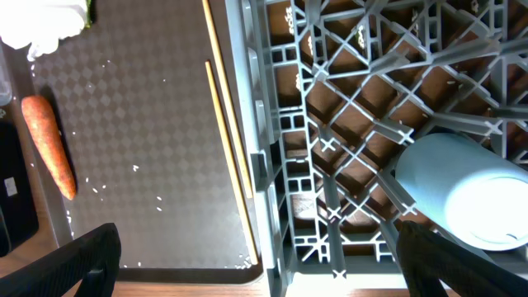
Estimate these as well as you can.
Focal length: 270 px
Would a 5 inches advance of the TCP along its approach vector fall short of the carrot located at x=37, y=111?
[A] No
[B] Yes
[B] Yes
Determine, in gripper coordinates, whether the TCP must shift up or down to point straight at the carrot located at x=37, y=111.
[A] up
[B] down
[B] down
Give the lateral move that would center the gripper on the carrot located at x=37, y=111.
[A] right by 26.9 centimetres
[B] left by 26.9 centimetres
[B] left by 26.9 centimetres
